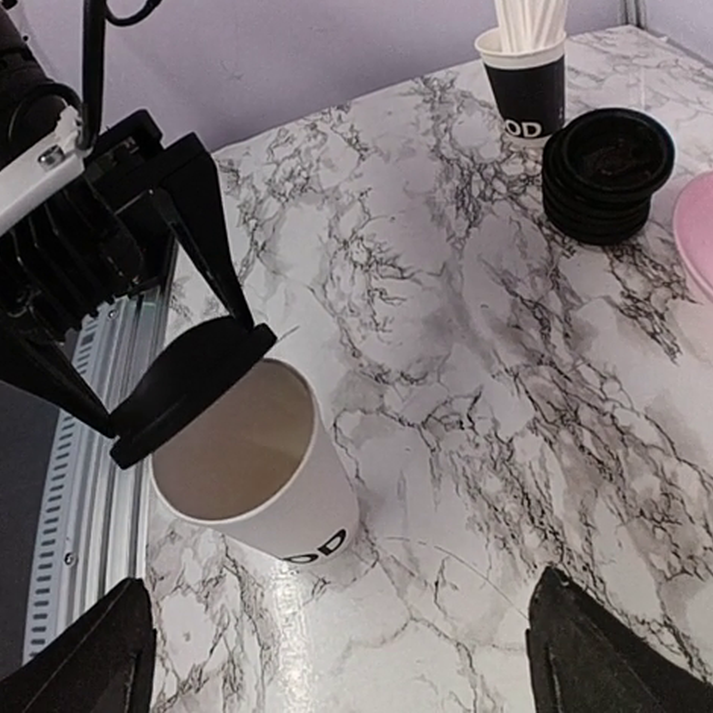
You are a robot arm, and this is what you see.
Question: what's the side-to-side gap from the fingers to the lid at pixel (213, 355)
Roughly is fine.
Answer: 5 cm to the left to line up with the lid at pixel (213, 355).

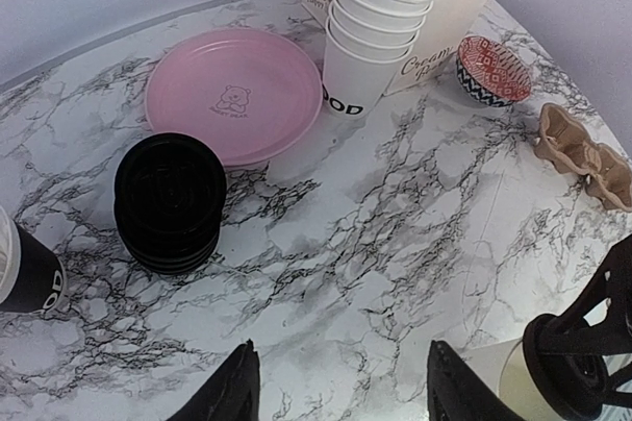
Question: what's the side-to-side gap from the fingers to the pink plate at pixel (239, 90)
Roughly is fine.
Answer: 12 cm to the left to line up with the pink plate at pixel (239, 90).

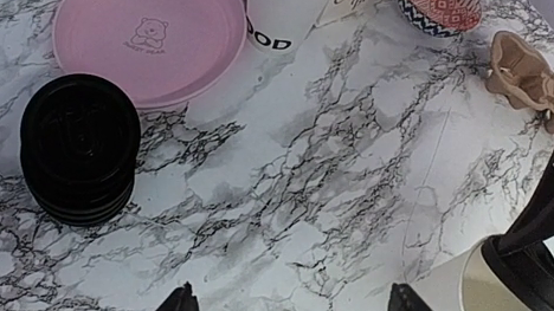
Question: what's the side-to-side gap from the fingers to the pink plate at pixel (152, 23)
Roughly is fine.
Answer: 15 cm to the left to line up with the pink plate at pixel (152, 23).

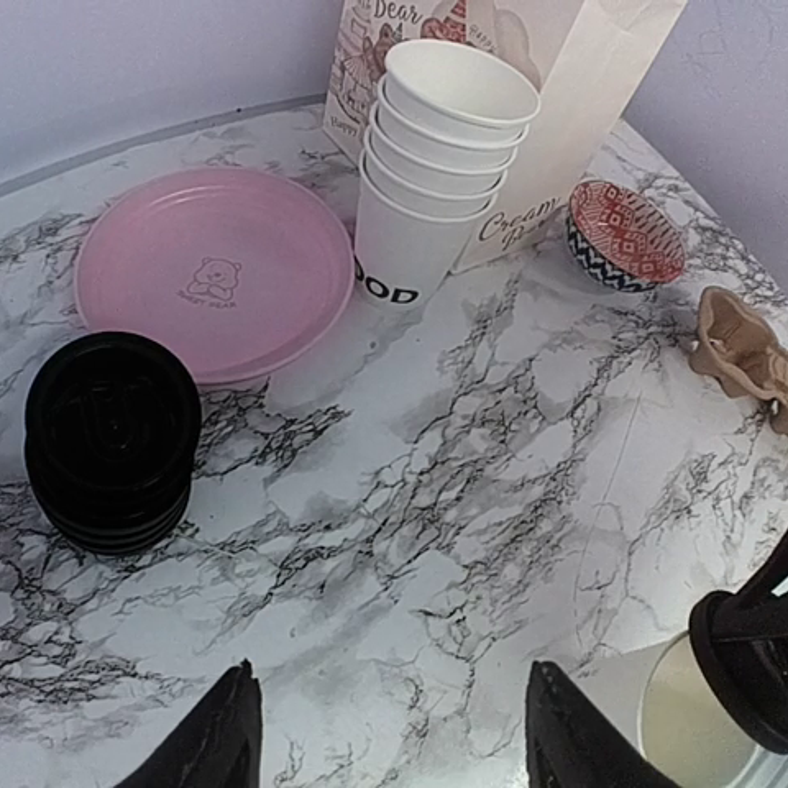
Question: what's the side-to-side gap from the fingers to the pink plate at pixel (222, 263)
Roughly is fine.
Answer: 12 cm to the left to line up with the pink plate at pixel (222, 263).

